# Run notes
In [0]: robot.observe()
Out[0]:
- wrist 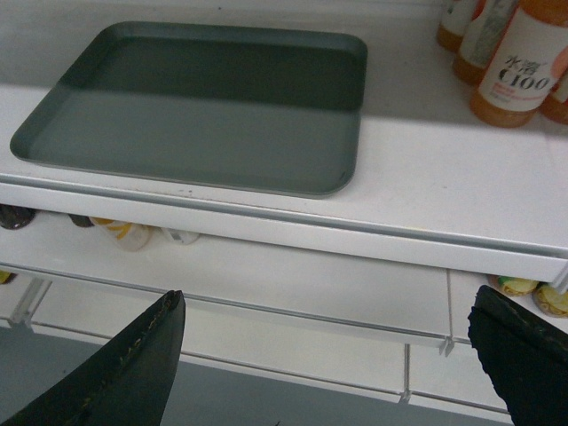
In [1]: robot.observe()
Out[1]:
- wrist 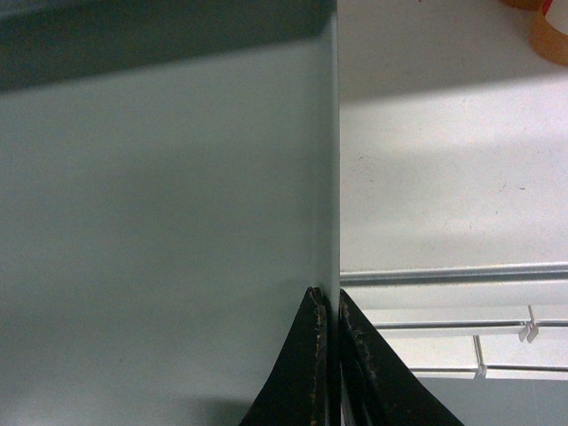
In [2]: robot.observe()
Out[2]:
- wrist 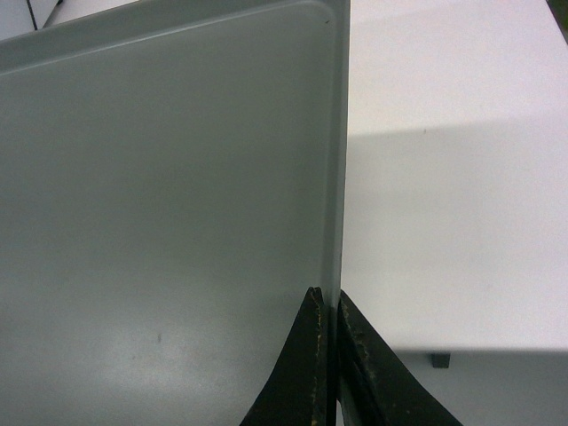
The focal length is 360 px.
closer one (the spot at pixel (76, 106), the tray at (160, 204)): the tray at (160, 204)
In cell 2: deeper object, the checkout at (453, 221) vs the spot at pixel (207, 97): the checkout at (453, 221)
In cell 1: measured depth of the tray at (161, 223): 5 inches
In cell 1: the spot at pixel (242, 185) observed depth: 5 inches
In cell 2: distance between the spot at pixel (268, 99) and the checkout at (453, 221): 7 inches
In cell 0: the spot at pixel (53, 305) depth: 33 inches
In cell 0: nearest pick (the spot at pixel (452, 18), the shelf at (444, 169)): the shelf at (444, 169)
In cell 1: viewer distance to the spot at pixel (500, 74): 10 inches
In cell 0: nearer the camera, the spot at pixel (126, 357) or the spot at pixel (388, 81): the spot at pixel (126, 357)
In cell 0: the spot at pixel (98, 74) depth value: 17 inches
